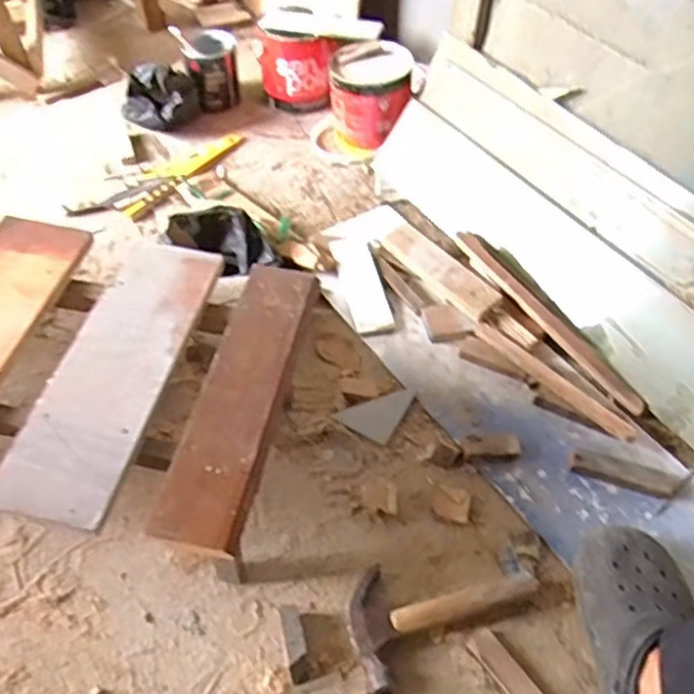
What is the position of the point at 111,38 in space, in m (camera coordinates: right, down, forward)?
(-0.571, -0.749, 1.691)

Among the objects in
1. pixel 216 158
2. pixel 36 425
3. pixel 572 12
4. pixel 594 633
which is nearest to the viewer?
pixel 36 425

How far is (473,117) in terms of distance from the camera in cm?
116.4

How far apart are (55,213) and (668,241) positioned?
0.987 metres

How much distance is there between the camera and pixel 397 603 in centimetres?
80.2

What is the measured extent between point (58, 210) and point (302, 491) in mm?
701

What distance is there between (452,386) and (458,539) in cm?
21.6

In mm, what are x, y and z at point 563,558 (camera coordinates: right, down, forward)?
(262, 256, 841)

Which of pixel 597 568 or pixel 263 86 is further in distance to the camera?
pixel 263 86

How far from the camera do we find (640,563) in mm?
759

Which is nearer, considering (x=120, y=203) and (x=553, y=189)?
(x=553, y=189)

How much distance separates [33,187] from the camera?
1269 millimetres

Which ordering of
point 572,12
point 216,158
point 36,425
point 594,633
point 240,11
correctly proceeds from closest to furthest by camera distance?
point 36,425
point 594,633
point 572,12
point 216,158
point 240,11

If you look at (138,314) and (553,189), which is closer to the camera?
(138,314)

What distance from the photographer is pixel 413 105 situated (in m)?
1.250

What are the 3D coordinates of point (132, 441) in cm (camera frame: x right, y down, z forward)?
(-20.8, 9.1, 67.4)

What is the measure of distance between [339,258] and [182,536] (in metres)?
0.605

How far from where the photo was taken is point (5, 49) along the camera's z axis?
141.8cm

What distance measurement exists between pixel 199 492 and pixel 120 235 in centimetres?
68.8

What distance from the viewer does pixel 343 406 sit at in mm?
960

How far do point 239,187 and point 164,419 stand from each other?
1.710ft

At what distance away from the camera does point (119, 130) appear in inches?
53.75

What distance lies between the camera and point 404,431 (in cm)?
95.1
